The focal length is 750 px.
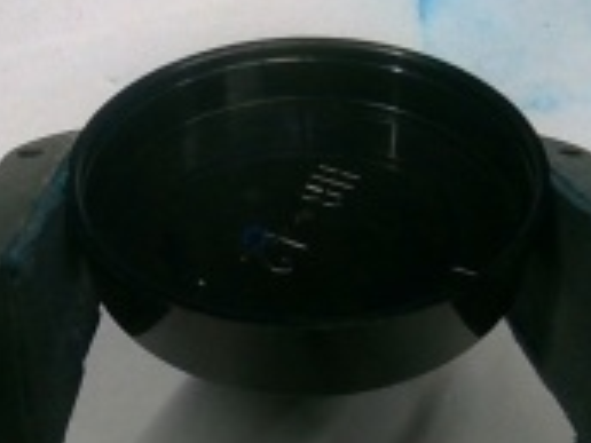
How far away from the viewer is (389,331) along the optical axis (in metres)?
0.065

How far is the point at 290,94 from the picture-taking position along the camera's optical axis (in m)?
0.097

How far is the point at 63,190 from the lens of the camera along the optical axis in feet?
0.271

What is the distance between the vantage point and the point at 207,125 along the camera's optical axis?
9.6 cm

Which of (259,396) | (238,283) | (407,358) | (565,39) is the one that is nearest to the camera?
(407,358)

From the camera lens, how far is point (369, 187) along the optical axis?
9.7 cm

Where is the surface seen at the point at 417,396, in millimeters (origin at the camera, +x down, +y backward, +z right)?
(28, -118, 19)

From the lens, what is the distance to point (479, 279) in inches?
2.72

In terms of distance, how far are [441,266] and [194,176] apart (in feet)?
0.109

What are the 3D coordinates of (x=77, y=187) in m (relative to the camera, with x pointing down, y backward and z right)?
(-0.004, -0.081, -0.024)

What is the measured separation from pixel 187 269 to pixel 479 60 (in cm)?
7.9

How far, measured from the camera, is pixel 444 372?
4.70 inches

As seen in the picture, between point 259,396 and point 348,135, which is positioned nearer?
point 348,135

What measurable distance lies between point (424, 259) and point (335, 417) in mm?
39

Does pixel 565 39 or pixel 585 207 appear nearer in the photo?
pixel 585 207

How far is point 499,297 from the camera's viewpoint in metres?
0.075

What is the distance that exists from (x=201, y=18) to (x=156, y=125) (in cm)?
6.6

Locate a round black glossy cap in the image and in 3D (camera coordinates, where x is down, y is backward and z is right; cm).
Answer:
(307, 214), at (-0.1, -9.6, 0.1)
